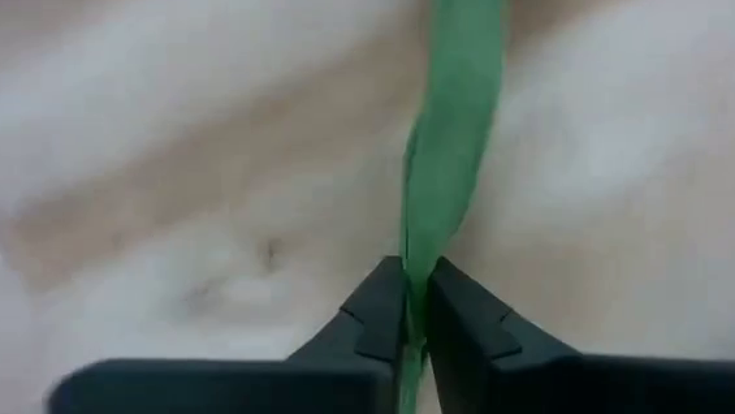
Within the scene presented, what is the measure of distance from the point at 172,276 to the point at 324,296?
0.125 feet

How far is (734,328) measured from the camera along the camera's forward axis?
103mm

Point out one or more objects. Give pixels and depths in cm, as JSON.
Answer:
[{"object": "green stem", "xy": [450, 123], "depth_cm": 9.9}]

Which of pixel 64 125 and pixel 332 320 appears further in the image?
pixel 64 125

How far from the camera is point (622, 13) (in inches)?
3.71

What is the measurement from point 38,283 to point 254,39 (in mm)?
82

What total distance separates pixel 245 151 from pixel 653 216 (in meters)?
0.100

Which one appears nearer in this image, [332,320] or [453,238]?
[332,320]

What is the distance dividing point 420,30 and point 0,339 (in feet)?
0.429

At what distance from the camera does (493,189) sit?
0.101m

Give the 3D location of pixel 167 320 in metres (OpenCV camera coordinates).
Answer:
(-0.051, 0.029, 0.107)

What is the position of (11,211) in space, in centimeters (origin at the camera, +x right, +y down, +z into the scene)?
(-8.8, 0.1, 10.5)

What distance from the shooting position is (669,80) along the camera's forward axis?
96 mm

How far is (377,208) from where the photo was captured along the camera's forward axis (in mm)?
102

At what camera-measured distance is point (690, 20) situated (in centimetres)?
9.4

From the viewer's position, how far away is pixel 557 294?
104mm

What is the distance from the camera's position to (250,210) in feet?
0.339

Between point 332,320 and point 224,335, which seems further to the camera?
point 224,335
